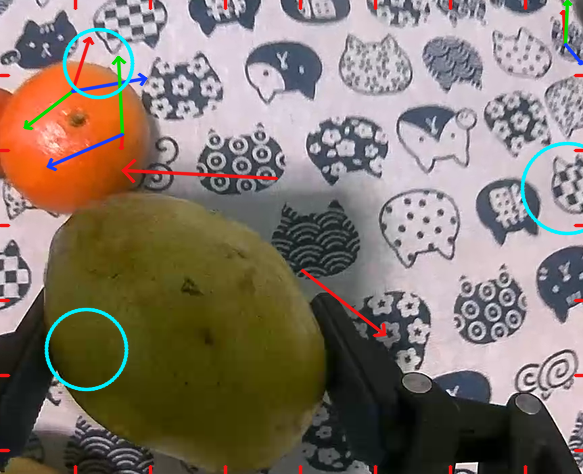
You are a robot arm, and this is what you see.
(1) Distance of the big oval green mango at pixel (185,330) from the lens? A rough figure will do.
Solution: 8 cm
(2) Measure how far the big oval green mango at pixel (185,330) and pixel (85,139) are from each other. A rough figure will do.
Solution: 10 cm
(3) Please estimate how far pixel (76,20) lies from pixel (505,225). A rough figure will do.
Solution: 26 cm
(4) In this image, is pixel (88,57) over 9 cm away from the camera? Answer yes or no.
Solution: Yes
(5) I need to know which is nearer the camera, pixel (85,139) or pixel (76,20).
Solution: Pixel (85,139)
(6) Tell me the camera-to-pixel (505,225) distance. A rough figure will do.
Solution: 20 cm
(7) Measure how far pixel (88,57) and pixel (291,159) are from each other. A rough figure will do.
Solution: 12 cm
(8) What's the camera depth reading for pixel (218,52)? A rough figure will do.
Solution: 20 cm
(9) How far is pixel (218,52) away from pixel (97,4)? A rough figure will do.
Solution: 8 cm
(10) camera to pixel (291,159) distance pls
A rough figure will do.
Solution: 20 cm
